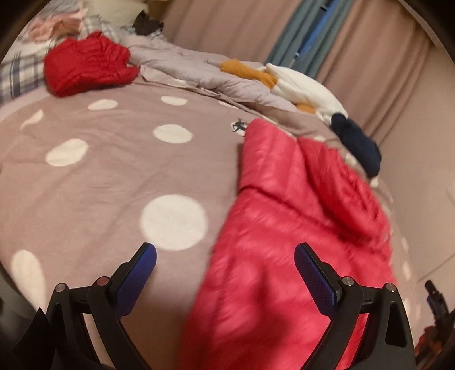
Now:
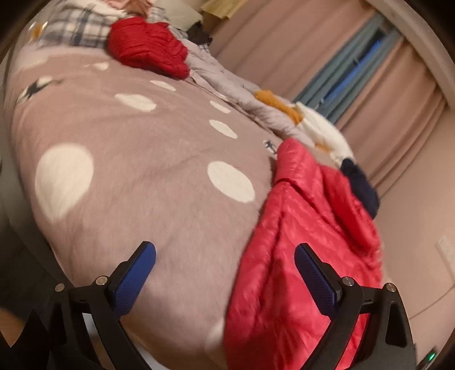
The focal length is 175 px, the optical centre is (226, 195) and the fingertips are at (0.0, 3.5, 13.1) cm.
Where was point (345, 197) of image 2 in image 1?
[333, 182]
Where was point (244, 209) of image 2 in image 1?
[187, 259]
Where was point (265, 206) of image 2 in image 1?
[220, 239]
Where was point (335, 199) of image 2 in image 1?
[321, 187]
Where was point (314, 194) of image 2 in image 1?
[291, 193]
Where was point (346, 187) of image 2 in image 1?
[334, 166]
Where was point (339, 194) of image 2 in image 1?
[324, 181]
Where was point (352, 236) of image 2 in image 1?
[347, 227]
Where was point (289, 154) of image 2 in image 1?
[255, 144]
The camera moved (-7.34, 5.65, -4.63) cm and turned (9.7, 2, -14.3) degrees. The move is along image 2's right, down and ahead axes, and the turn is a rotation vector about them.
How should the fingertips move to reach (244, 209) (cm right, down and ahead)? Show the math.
In image 1: (187, 259)
Lens distortion: small
Corrected for the turn = (187, 259) rotated by (-9.7, -2, 14.3) degrees = (157, 282)
Disparity in x = 157 - 244 = -87 px
Pixels from centre = 157 - 226 = -69 px
Depth = (focal length * move right - pixels from centre * move ahead) / disparity = (175 * (-7.34) - (-69) * (-4.63)) / (-87) = (-1284.5 - 319.47) / (-87) = -1603.97 / (-87) = 18.4 cm
Right of the camera = (x - centre x) * depth / focal length = (244 - 226) * 18.4 / 175 = 1.9 cm
Down from the camera = (y - centre y) * depth / focal length = (209 - 195) * 18.4 / 175 = 1.5 cm
Offset = (right, down, depth) - fingertips = (1.9, 1.5, 18.4) - (0.0, 3.5, 13.1) = (1.9, -2.0, 5.3) cm
Between the fingers? no
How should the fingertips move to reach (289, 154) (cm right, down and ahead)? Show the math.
In image 1: (255, 144)
Lens distortion: too large to triangulate
Depth by eye: about 30.2 cm
Right of the camera: about 11.7 cm
Down from the camera: about -7.6 cm
Offset = (right, down, depth) - fingertips = (11.7, -7.6, 30.2) - (0.0, 3.5, 13.1) = (11.7, -11.1, 17.1) cm
Between the fingers? no
